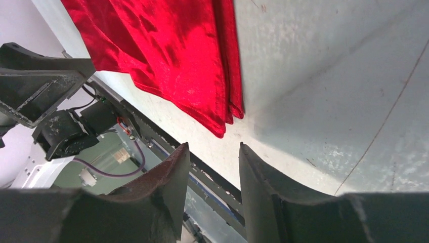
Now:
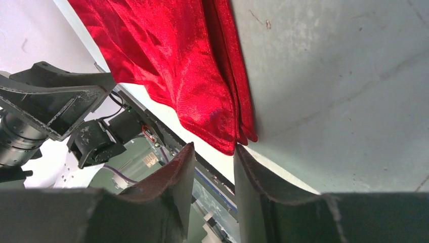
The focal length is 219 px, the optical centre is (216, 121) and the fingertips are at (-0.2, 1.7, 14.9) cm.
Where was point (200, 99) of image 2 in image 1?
[199, 82]
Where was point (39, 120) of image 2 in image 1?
[7, 105]
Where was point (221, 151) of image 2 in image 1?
[213, 133]
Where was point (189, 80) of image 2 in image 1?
[187, 63]
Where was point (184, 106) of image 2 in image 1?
[182, 89]
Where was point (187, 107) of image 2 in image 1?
[186, 90]
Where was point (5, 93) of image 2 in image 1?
out of view
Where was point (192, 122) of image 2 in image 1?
[190, 105]
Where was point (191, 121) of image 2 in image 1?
[189, 104]
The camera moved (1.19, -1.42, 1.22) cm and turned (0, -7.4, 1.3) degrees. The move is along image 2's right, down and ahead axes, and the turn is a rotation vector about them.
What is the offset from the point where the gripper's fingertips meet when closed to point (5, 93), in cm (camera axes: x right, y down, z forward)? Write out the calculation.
Same point in image 1: out of view, so can't triangulate
Depth by eye ~ 24.7 cm
Right of the camera ~ -24.1 cm
Down from the camera ~ -3.2 cm
Offset = (right, down, depth) - fingertips = (-24.1, -3.2, 24.7) - (-0.2, 1.7, 14.9) = (-23.9, -4.9, 9.8) cm
Is that point where the fingertips would close? no
